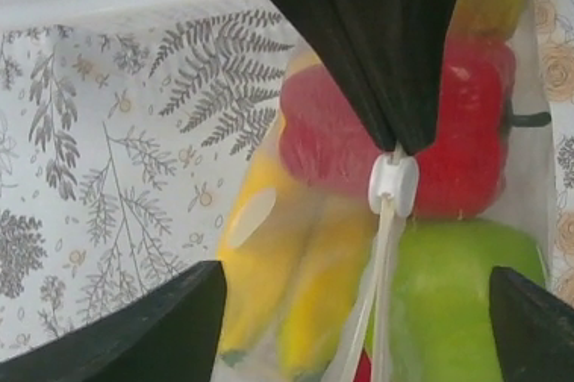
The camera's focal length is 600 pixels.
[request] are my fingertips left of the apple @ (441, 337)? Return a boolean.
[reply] True
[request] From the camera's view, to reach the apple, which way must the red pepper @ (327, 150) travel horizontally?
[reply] Right
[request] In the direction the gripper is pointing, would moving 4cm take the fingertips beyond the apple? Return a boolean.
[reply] True
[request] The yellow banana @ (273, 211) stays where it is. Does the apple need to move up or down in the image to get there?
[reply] Up
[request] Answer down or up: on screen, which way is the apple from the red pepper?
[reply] Down
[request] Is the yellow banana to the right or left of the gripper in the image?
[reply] Left
